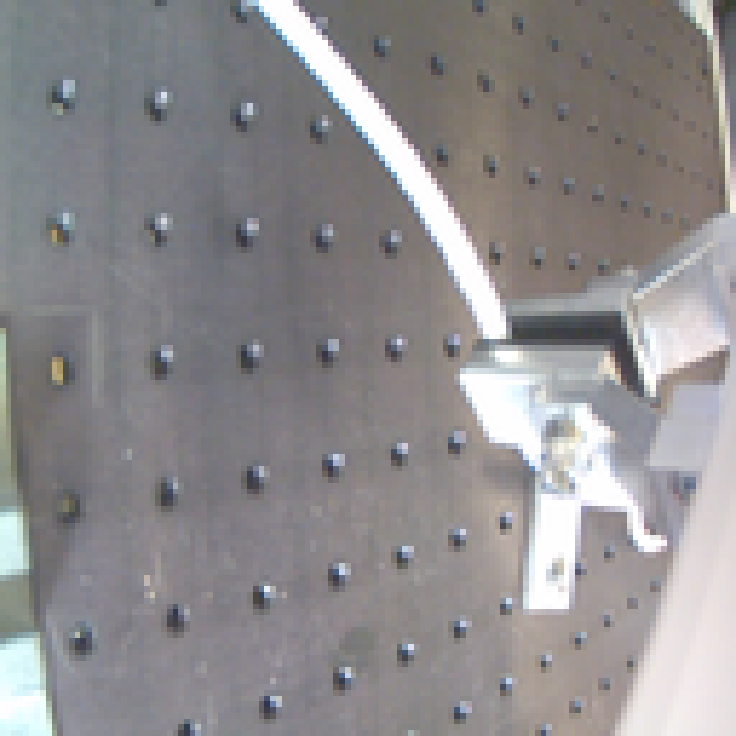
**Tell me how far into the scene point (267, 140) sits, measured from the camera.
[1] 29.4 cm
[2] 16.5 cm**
2

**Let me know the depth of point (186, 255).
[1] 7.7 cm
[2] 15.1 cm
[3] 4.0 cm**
2

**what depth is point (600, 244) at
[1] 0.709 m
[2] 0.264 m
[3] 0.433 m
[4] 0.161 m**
2

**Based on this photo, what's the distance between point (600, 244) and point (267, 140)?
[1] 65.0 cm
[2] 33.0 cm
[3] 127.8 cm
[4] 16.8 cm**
4

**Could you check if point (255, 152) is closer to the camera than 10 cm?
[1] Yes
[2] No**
2

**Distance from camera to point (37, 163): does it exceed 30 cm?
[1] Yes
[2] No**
2

